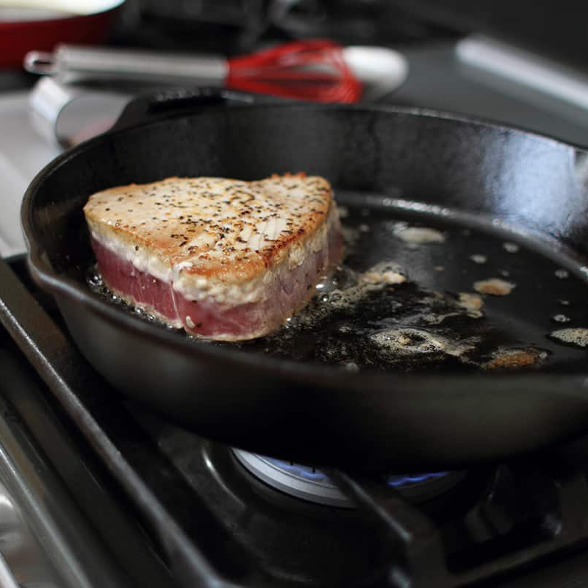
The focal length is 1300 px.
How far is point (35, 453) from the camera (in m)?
0.539
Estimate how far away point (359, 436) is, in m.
0.473
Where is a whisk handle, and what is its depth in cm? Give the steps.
Position in the image: (127, 66)
Edge pixels: (25, 61), (226, 70)
Size in pixels = √((226 - 25)² + (70 - 61)²) = 201 px
Physical size ≈ 12.1 cm
Distance from the camera = focal length × physical size / size in pixels = 1300 × 12.1 / 201 = 78.3 cm
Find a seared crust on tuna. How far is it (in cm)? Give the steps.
Position in the image: (217, 246)
Edge pixels: (94, 244), (339, 250)
Size in pixels = √((339 - 94)² + (250 - 244)²) = 245 px
Physical size ≈ 11.4 cm
Distance from the camera = focal length × physical size / size in pixels = 1300 × 11.4 / 245 = 60.5 cm
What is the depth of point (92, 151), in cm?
64.5
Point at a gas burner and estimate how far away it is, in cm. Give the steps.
Position in the image: (329, 491)
Edge pixels: (239, 461), (461, 478)
Size in pixels = √((461 - 239)² + (478 - 461)²) = 223 px
Physical size ≈ 9.1 cm
Distance from the camera = focal length × physical size / size in pixels = 1300 × 9.1 / 223 = 53.0 cm
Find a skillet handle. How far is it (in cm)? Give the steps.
Position in the image: (183, 103)
Edge pixels: (120, 115), (285, 100)
Size in pixels = √((285 - 120)² + (115 - 100)²) = 166 px
Physical size ≈ 9.1 cm
Distance from the camera = focal length × physical size / size in pixels = 1300 × 9.1 / 166 = 71.3 cm
